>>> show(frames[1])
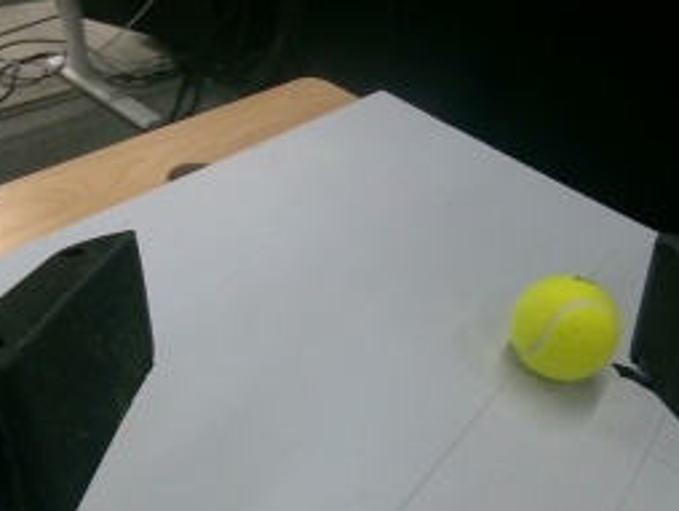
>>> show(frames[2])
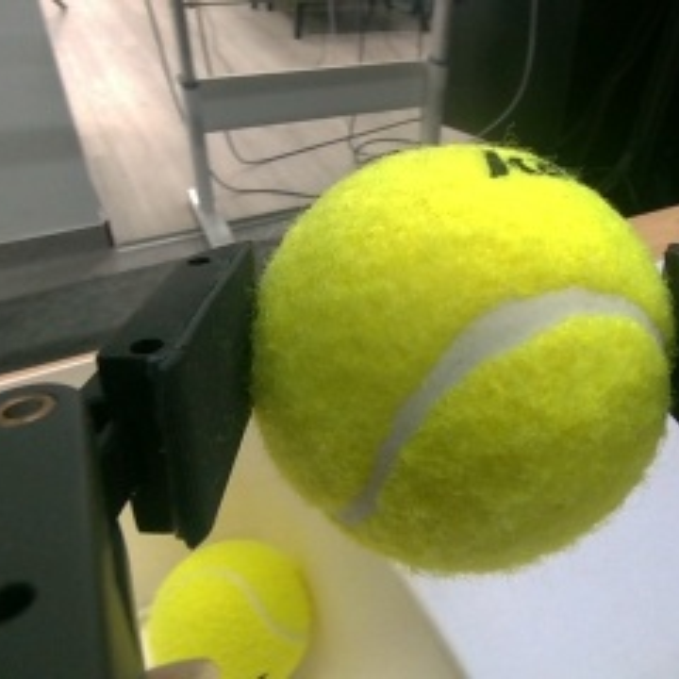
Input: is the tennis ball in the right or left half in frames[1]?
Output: right
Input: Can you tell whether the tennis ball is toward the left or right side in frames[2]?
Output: right
